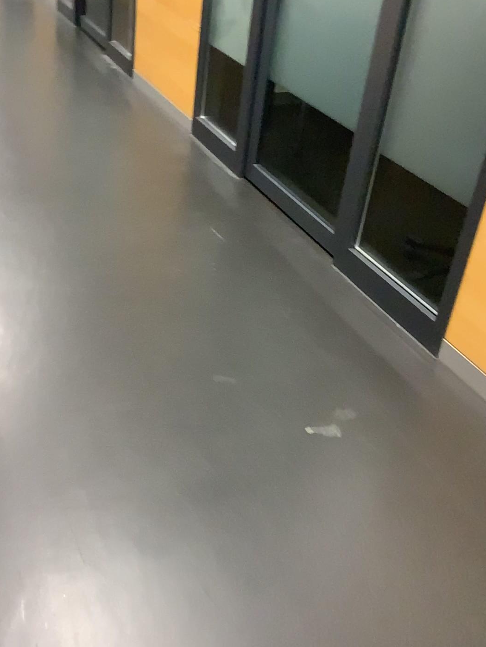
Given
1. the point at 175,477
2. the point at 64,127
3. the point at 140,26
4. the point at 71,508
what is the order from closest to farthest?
the point at 71,508 < the point at 175,477 < the point at 64,127 < the point at 140,26

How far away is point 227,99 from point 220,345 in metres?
1.98

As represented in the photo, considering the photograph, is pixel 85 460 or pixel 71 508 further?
pixel 85 460

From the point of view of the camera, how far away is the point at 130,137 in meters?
3.92

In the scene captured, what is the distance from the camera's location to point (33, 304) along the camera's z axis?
2.47 m

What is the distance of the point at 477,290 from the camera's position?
2.32 metres

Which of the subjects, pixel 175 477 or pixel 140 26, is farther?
pixel 140 26

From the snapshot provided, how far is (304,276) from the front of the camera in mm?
2870

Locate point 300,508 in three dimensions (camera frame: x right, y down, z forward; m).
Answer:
(0.14, 0.46, 1.88)

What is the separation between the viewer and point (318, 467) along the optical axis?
6.60 feet

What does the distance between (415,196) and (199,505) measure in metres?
2.32

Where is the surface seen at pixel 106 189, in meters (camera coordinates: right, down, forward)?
(-0.63, -0.61, 3.32)

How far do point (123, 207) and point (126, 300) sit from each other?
0.76 m

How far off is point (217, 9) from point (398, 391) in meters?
2.48

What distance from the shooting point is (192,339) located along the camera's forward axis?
243cm

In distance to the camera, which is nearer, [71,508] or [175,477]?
[71,508]

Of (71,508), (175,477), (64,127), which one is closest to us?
(71,508)

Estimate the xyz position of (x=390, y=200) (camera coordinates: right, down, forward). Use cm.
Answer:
(72, -60, 361)

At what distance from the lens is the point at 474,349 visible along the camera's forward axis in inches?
93.8

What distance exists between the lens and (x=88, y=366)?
224 centimetres

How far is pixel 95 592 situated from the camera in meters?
1.60

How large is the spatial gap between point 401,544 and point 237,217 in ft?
5.84

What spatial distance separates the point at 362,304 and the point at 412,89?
2.54ft
